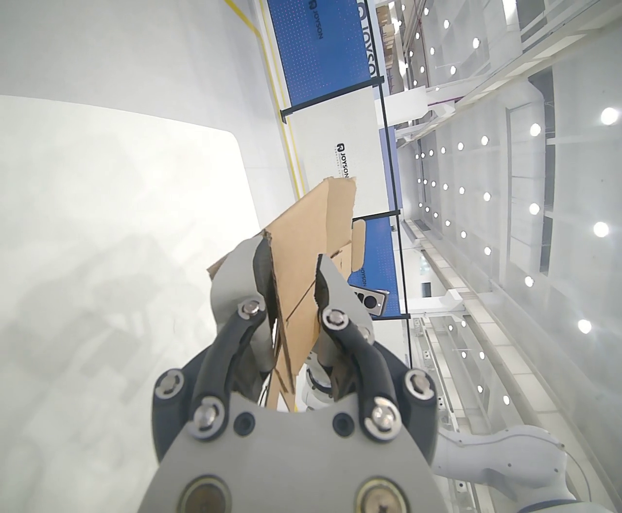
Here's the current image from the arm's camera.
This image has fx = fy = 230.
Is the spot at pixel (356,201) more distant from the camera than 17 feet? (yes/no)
no
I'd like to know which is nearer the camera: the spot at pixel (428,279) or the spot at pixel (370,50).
spot at pixel (370,50)
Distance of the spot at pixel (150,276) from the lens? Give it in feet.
1.0
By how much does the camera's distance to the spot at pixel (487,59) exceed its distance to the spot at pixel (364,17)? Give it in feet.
4.9
